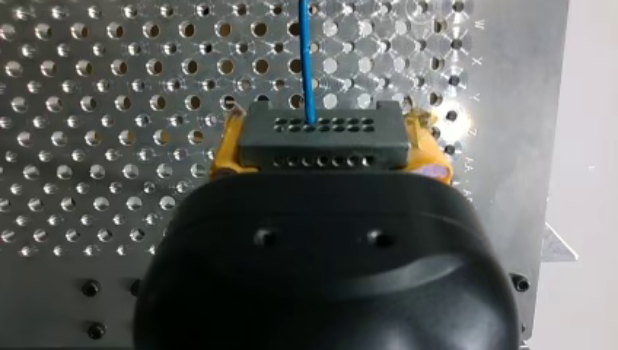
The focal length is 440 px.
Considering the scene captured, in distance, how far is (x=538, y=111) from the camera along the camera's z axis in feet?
0.845

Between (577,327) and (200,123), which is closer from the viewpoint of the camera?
(200,123)

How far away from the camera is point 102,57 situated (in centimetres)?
24.8

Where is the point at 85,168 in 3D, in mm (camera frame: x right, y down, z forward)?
(-133, -7, 262)

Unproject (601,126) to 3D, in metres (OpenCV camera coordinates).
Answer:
(0.182, -0.033, 0.272)

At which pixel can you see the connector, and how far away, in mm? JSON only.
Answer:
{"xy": [322, 137], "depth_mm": 123}

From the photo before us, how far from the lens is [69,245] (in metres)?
0.273

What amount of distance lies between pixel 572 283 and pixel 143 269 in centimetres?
28.8

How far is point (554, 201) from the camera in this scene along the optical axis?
0.286 metres

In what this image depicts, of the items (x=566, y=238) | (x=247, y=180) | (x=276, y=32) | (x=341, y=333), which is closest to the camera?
(x=341, y=333)

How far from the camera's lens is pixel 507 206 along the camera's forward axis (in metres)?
0.270

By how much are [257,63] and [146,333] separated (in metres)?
0.196

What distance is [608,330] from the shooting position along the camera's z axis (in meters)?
0.314

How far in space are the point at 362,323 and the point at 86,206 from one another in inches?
9.74

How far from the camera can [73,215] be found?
26.9 cm

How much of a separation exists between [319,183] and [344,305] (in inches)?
1.19

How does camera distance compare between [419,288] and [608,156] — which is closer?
[419,288]

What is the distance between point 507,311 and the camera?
7.7 centimetres
